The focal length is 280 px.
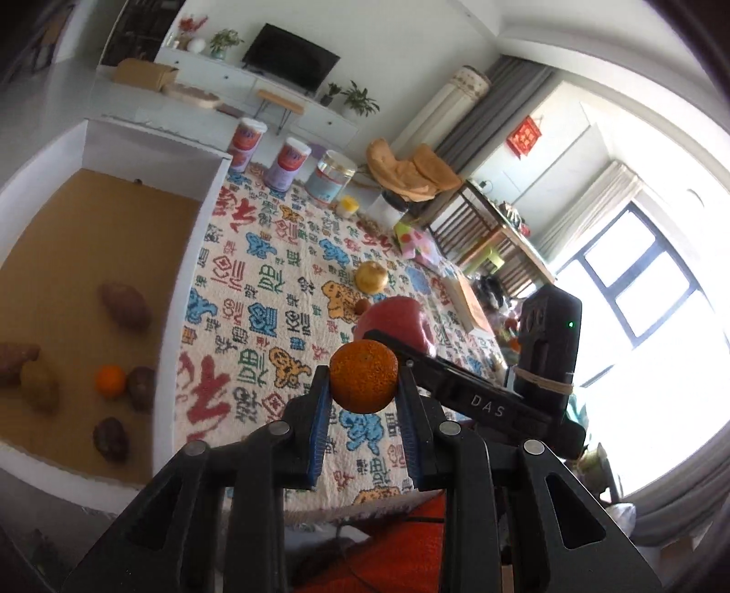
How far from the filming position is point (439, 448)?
0.074 metres

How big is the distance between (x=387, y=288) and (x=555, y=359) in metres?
0.476

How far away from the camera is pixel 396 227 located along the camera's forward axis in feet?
2.622

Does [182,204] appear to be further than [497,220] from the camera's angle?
No

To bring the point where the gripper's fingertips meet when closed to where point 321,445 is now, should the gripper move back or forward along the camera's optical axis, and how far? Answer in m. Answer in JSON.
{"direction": "back", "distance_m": 0.048}

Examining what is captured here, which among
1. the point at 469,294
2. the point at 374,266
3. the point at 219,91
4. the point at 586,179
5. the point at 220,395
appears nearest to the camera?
the point at 220,395

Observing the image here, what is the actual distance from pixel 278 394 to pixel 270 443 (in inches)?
10.74

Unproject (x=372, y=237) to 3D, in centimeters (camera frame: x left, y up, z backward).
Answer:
(-2.9, 17.2, -74.6)

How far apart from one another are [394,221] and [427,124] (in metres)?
2.464

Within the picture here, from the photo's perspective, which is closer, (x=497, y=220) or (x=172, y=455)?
(x=172, y=455)

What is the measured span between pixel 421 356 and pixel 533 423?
0.095m

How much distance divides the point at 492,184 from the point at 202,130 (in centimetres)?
260.7

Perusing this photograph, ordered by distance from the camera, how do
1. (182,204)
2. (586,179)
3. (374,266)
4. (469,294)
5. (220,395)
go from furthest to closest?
(586,179), (469,294), (374,266), (182,204), (220,395)

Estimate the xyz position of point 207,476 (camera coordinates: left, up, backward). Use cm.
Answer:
(4.2, -4.7, -5.7)

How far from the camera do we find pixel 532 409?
14.9cm

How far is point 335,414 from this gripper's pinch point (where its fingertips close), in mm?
253

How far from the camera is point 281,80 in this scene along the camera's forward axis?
6.874ft

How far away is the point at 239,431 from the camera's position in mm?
264

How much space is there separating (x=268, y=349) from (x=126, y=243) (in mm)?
261

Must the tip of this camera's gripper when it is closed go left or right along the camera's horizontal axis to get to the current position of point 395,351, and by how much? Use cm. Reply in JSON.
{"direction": "right", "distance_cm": 2.6}

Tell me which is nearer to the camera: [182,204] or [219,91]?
[182,204]

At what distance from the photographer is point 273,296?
0.415 meters

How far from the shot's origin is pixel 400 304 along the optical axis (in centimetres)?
23.7

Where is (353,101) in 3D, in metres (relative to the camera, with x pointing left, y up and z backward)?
(0.080, 2.059, -2.357)

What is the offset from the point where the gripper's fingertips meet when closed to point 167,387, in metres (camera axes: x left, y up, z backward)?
(0.141, -0.028, -0.032)

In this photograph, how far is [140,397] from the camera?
0.194m

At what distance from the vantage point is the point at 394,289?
64.7 cm
